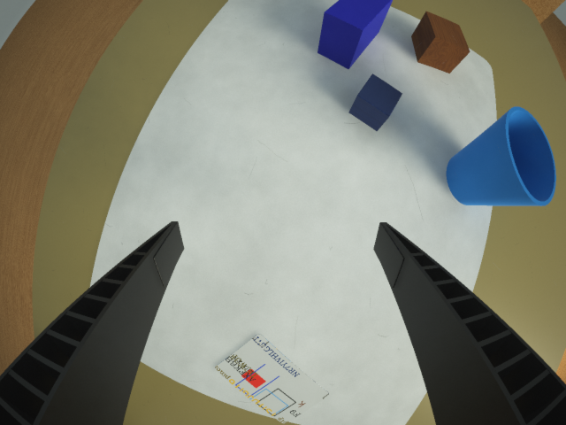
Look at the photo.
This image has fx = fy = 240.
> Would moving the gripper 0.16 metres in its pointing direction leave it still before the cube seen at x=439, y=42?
No
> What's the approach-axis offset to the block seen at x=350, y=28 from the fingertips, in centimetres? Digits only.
10
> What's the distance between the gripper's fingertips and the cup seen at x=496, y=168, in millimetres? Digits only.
147
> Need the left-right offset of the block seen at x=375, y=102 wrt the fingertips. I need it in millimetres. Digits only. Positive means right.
+72
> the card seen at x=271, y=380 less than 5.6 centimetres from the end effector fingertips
No
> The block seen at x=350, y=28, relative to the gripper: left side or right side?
right
